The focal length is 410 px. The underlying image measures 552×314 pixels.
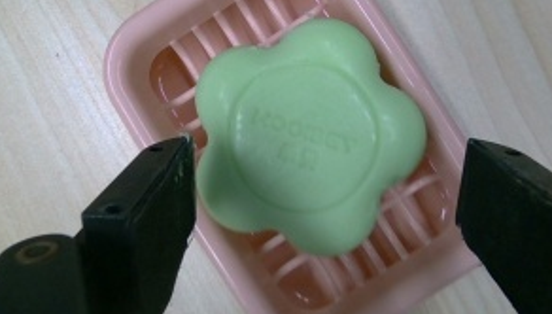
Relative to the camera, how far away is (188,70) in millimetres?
149

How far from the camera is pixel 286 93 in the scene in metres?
0.108

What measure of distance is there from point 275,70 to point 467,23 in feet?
0.281

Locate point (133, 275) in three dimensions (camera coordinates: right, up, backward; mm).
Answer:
(-23, -19, -69)

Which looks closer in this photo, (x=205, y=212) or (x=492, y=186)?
(x=492, y=186)

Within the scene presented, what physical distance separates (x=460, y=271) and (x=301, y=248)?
0.161ft

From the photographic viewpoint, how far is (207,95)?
0.370ft

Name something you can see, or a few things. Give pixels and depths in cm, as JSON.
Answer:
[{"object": "soap", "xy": [309, 135], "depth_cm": 10.8}, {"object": "pink dish", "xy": [135, 55], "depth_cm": 12.5}]

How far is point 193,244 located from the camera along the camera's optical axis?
0.526 ft

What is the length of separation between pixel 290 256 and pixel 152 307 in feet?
0.244

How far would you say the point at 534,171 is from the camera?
0.077m

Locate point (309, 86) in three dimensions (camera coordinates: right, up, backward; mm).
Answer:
(9, 19, -108)

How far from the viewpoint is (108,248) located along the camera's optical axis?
68mm

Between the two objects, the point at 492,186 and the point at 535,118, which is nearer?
the point at 492,186

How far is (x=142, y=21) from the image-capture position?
4.83 inches

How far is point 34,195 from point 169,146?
4.14 inches

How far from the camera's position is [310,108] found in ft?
0.354

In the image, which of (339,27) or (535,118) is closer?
(339,27)
